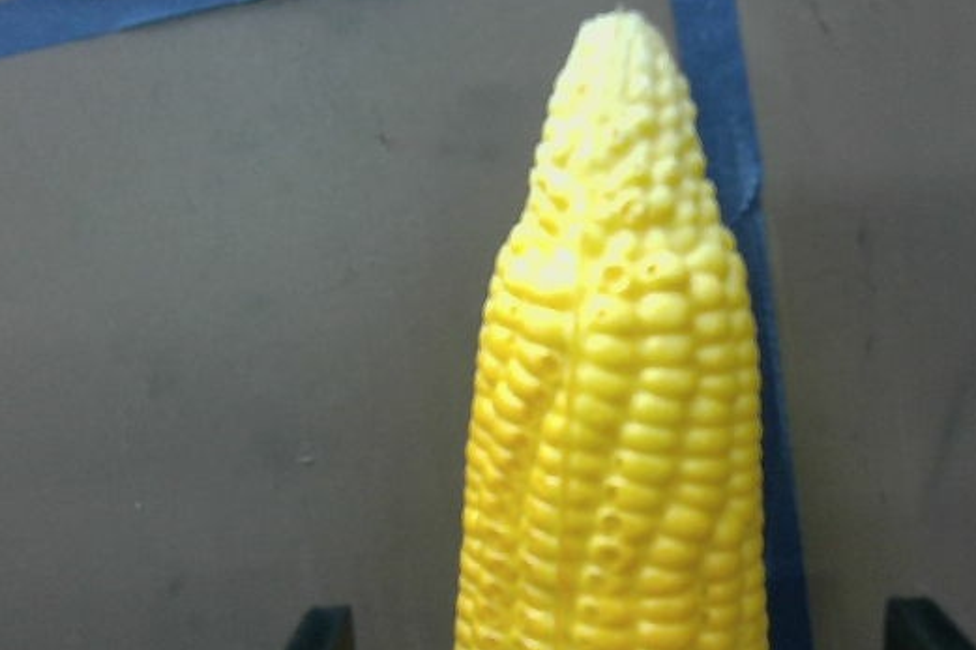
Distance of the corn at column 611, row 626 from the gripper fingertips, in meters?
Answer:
0.046 meters.
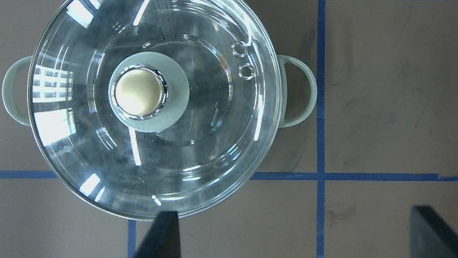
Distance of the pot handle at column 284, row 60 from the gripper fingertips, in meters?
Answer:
0.254 meters.
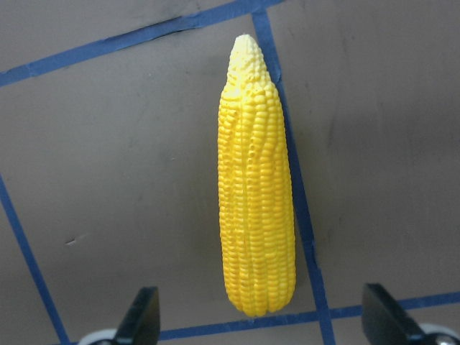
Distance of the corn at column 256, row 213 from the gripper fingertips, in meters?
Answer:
0.057 meters.
